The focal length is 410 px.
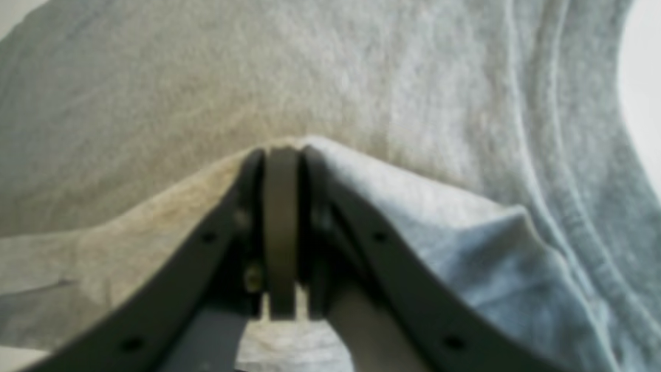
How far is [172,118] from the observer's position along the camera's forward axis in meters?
0.29

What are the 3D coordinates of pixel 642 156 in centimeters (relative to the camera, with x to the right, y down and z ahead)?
(11.3, -1.0, 15.8)

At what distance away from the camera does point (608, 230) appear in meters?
0.16

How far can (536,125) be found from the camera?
0.17 m

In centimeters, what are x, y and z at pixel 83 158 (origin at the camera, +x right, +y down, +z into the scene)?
(-21.4, -2.4, 33.2)

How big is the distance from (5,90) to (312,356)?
47.6 centimetres

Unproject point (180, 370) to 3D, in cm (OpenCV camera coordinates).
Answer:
(-2.3, 2.9, 6.0)

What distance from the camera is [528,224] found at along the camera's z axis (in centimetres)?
16.1

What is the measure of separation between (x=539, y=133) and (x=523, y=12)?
0.06 meters

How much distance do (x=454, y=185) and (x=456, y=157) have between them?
0.048ft

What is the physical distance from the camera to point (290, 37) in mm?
249

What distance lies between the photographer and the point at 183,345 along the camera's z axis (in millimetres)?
60

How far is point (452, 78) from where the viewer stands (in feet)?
0.65

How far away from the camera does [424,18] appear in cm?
21.0

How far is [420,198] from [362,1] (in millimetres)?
124

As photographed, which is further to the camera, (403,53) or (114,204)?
(114,204)

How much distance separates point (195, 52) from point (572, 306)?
267 mm

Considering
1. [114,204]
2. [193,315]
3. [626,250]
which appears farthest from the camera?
[114,204]

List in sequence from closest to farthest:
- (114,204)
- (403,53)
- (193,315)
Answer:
1. (193,315)
2. (403,53)
3. (114,204)

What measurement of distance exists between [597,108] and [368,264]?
0.458ft

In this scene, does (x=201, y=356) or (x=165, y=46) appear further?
(x=165, y=46)

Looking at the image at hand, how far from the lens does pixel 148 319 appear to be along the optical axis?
61mm

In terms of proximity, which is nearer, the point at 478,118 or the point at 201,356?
the point at 201,356
